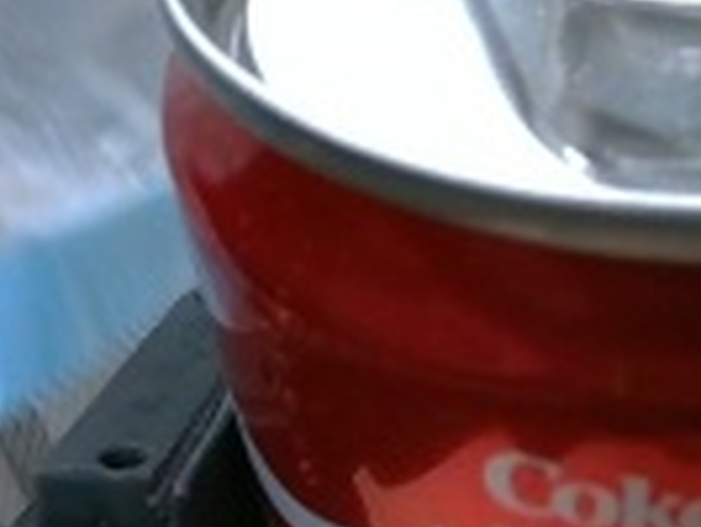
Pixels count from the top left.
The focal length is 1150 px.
direct distance the surface at (197, 403)–the surface at (60, 281) - 5.1 inches
sensor-to-surface at (65, 403) distance - 8.3 inches
distance the surface at (603, 492) to the surface at (598, 376) - 0.3 inches
the surface at (598, 376) distance from viewpoint - 2.1 inches
